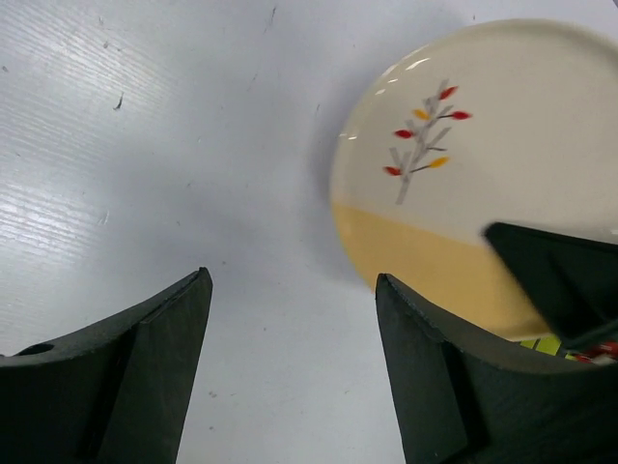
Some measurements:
Comparing how far the surface at (481, 307) and the surface at (52, 236) are from the camera, the farther is the surface at (52, 236).
The surface at (272, 135) lies at roughly 33.7 centimeters from the camera.
Taking depth into account, the surface at (481, 307) and the surface at (348, 297) are 18.4 centimeters apart.
Between the surface at (588, 150) and the surface at (348, 297), the lens is nearest to the surface at (588, 150).
